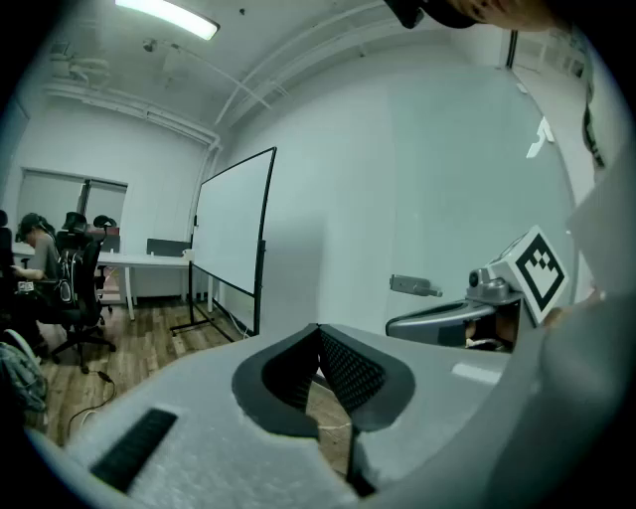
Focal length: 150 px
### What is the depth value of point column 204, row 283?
About 2.25 meters.

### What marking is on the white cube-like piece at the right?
It has a black and white square marker pattern, like a simple pixel code.

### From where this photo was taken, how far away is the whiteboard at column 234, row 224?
About 0.93 meters.

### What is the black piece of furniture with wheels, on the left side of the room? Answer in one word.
Chair

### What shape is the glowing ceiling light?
A long, narrow rectangle

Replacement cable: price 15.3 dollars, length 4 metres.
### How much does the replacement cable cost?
The replacement cable costs 15.3 dollars.

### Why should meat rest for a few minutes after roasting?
Resting lets the juices settle back into the meat, so less runs out when it is cut.

